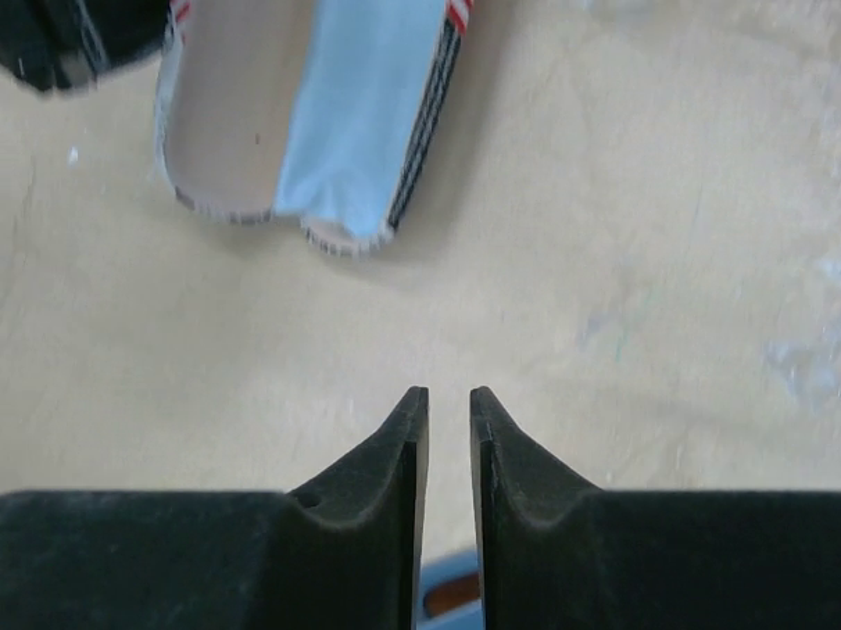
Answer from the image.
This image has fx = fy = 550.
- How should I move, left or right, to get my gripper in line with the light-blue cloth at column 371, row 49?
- Left.
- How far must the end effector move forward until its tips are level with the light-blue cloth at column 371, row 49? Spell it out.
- One hundred thirty-nine millimetres.
